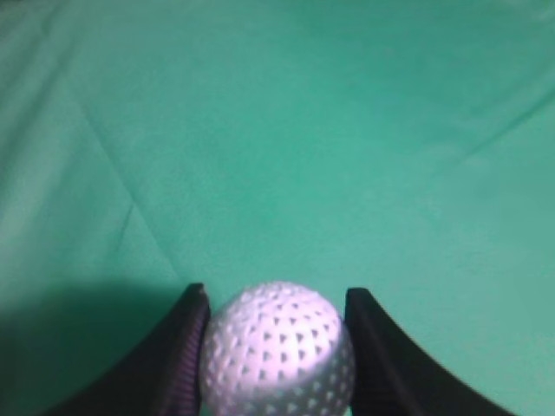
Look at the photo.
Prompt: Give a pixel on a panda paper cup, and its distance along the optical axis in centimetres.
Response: This photo doesn't show any panda paper cup.

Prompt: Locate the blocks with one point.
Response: The camera can't see the blocks from here.

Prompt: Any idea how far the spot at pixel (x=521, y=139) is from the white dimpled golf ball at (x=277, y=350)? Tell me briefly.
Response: roughly 22.3 cm

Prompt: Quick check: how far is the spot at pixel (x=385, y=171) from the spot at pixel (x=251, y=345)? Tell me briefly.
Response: About 17.4 cm, straight-line.

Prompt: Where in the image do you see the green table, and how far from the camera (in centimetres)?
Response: (x=286, y=129), 27.2 cm

